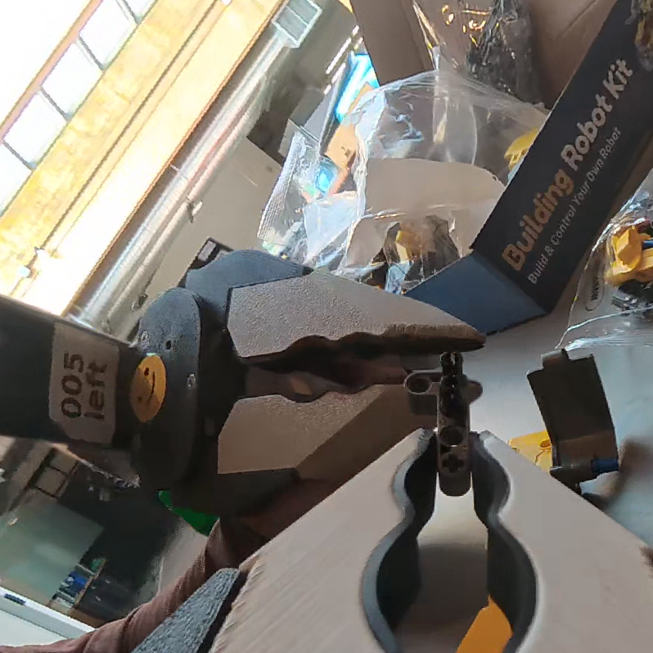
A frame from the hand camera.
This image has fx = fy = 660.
Prompt: please estimate depth for the open kit box at (x=589, y=129)
Response: 38.6 centimeters

Prompt: What's the straight distance from the open kit box at (x=589, y=129) over to point (x=358, y=521)?
Response: 34.6 centimeters

Prompt: i need the depth for point (x=251, y=566)
Response: 9.4 centimeters

Prompt: How big is the depth gap between point (x=25, y=31) and point (x=156, y=423)?
Response: 549.8 centimeters

Prompt: In this picture, how far from the camera is point (x=358, y=521)?
Response: 10.2 centimeters

Prompt: nearer the camera? point (x=367, y=645) or point (x=495, y=353)
Response: Point (x=367, y=645)

Prompt: Point (x=584, y=294): more than 50 centimeters from the lens or not?
Response: No

